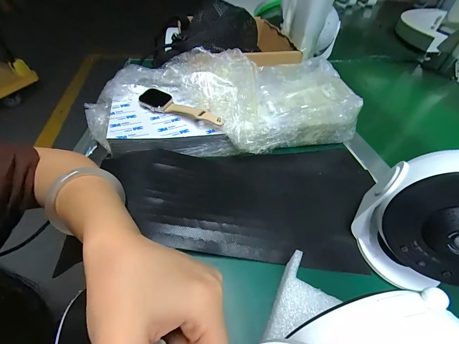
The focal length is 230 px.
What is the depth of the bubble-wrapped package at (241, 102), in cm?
33.9
